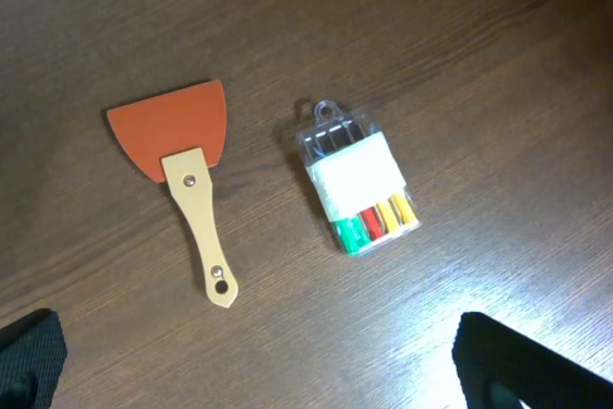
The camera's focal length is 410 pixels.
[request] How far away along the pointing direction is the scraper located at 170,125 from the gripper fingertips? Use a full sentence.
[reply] The fingertips would come level with the scraper located at 170,125 after a forward move of 258 mm.
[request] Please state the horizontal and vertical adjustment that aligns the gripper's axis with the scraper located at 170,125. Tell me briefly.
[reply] It's 72 mm to the left and 29 mm down.
